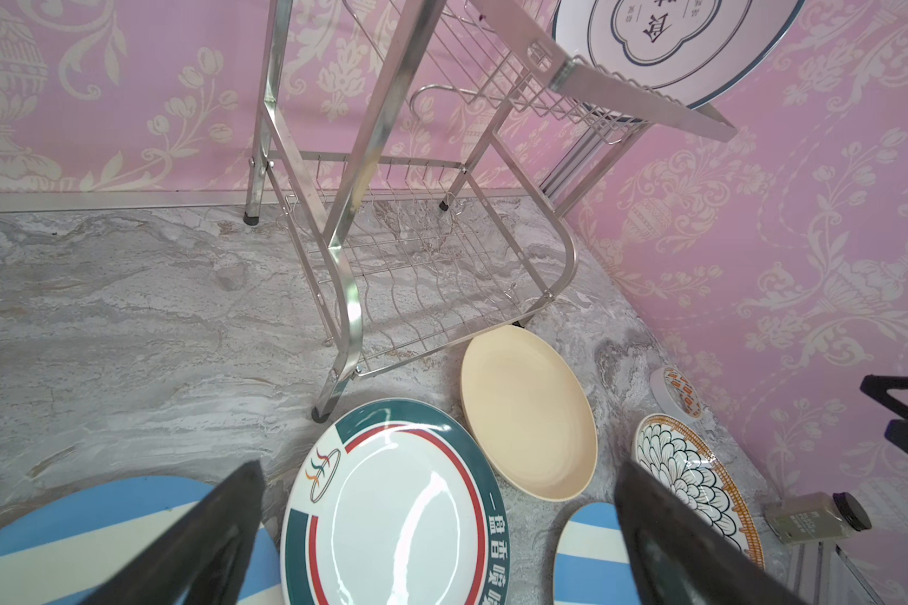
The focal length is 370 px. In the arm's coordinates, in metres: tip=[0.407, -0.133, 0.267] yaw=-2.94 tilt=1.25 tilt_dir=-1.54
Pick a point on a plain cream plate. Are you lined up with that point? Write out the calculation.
Plain cream plate: at (527, 409)
Spot straight below the gripper: (272, 581)
Gap right in the picture ~ 0.264 m
Gap up in the picture ~ 0.170 m
Picture right, in the arm's axes = (cos(yaw), sin(yaw)) = (cos(-2.94), sin(-2.94)) = (-0.980, -0.200)
Picture up, in the arm's axes = (-sin(yaw), cos(yaw)) = (0.200, -0.980)
Move = gap right * picture right + gap up * picture up = 0.264 * (-0.980, -0.200) + 0.170 * (0.200, -0.980) = (-0.225, -0.219) m
New position = tip + move = (0.407, -0.133) + (-0.225, -0.219) = (0.182, -0.352) m
Distance to move = sqrt((-0.225)**2 + (-0.219)**2) = 0.314 m
Lined up (within 0.02 m)? 0.314 >= 0.02, so no
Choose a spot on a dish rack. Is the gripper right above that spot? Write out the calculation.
Dish rack: at (419, 268)
Spot straight below the gripper: (272, 581)
Gap right in the picture ~ 0.105 m
Gap up in the picture ~ 0.334 m
Picture right, in the arm's axes = (cos(yaw), sin(yaw)) = (cos(-2.94), sin(-2.94)) = (-0.980, -0.200)
Picture up, in the arm's axes = (-sin(yaw), cos(yaw)) = (0.200, -0.980)
Move = gap right * picture right + gap up * picture up = 0.105 * (-0.980, -0.200) + 0.334 * (0.200, -0.980) = (-0.036, -0.348) m
New position = tip + move = (0.407, -0.133) + (-0.036, -0.348) = (0.371, -0.481) m
Distance to move = sqrt((-0.036)**2 + (-0.348)**2) = 0.350 m
Lined up (within 0.02 m)? 0.350 >= 0.02, so no
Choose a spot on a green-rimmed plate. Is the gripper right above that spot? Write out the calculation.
Green-rimmed plate: at (394, 533)
Spot straight below the gripper: (272, 581)
Gap right in the picture ~ 0.093 m
Gap up in the picture ~ 0.034 m
Picture right, in the arm's axes = (cos(yaw), sin(yaw)) = (cos(-2.94), sin(-2.94)) = (-0.980, -0.200)
Picture up, in the arm's axes = (-sin(yaw), cos(yaw)) = (0.200, -0.980)
Move = gap right * picture right + gap up * picture up = 0.093 * (-0.980, -0.200) + 0.034 * (0.200, -0.980) = (-0.084, -0.052) m
New position = tip + move = (0.407, -0.133) + (-0.084, -0.052) = (0.323, -0.185) m
Distance to move = sqrt((-0.084)**2 + (-0.052)**2) = 0.099 m
Lined up (within 0.02 m)? 0.099 >= 0.02, so no
